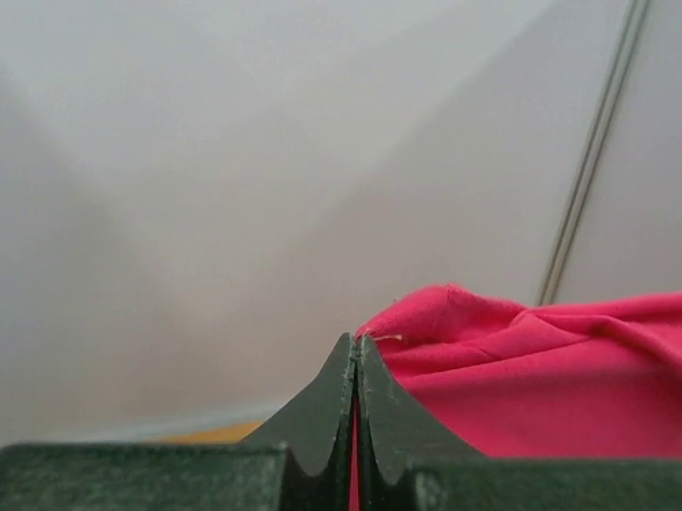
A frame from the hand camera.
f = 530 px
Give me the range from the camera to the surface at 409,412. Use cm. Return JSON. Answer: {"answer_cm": 9.0}
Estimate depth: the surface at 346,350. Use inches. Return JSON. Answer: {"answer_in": 5.0}
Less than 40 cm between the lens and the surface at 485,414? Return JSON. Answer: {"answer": true}
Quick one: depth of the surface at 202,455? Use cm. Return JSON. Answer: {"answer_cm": 3.3}
